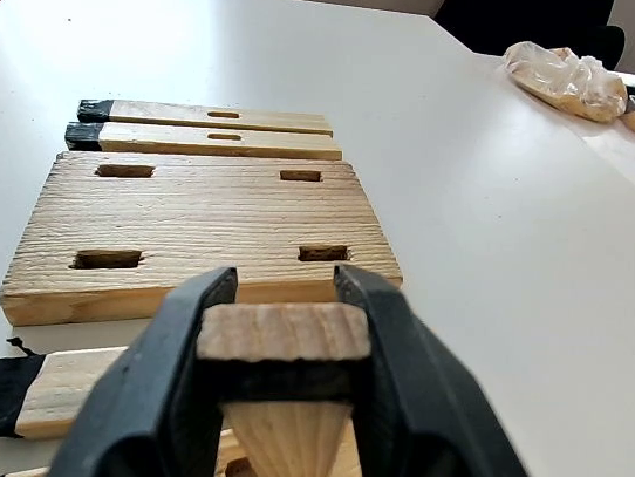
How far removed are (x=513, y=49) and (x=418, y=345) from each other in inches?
28.93

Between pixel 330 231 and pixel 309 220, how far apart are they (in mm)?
17

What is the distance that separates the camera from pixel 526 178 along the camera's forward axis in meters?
0.410

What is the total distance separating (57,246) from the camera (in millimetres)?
183

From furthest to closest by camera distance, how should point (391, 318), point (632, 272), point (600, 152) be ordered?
1. point (600, 152)
2. point (632, 272)
3. point (391, 318)

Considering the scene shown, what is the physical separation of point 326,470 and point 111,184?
21.1 centimetres

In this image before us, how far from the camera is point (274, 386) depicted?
66 mm

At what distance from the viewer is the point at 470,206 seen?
353 millimetres

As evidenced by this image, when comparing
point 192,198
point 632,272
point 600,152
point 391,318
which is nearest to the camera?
point 391,318

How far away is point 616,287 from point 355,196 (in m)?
0.234

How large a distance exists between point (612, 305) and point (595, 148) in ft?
0.975

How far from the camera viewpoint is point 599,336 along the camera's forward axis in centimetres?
27.1

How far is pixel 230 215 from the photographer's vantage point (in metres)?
0.229

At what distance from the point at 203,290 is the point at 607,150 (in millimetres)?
605

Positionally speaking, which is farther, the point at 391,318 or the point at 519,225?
the point at 519,225

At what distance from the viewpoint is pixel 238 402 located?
0.068m

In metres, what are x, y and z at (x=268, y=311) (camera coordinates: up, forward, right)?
(-0.015, 0.070, -0.010)

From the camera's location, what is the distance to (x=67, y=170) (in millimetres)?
227

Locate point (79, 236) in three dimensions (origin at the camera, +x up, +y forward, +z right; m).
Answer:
(0.001, 0.190, -0.132)

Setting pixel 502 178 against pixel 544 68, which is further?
pixel 544 68

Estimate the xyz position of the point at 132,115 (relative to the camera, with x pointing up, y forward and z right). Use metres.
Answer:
(0.104, 0.297, -0.156)

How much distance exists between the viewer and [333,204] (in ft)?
0.885
